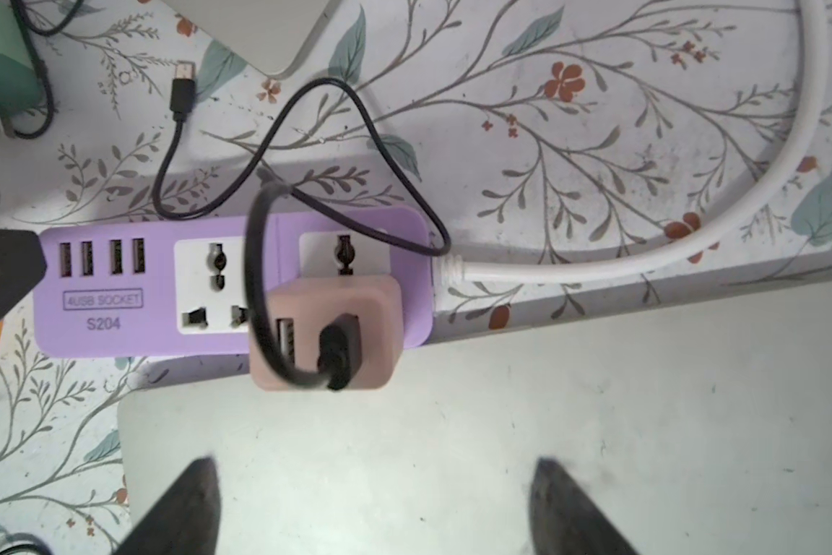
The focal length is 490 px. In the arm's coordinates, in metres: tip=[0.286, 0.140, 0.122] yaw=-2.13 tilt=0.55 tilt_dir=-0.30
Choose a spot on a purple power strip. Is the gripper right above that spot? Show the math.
Purple power strip: pixel (108, 312)
Where the gripper would land: (415, 370)
Gap right in the image ≈ -0.120 m
Gap up in the image ≈ 0.020 m
Image right, in the arm's axes = (cos(yaw), sin(yaw)) = (cos(-2.13), sin(-2.13)) = (-0.531, -0.848)
Image up, in the arm's axes = (-sin(yaw), cos(yaw)) = (0.848, -0.531)
Move = gap right × image right + gap up × image up = -0.120 × (-0.531, -0.848) + 0.020 × (0.848, -0.531) = (0.081, 0.091) m
Goal = tip + move = (0.286, 0.140) + (0.081, 0.091) = (0.367, 0.231) m
Distance to move = √(0.081² + 0.091²) = 0.122 m
Lined up (within 0.02 m)? 0.122 ≥ 0.02, so no
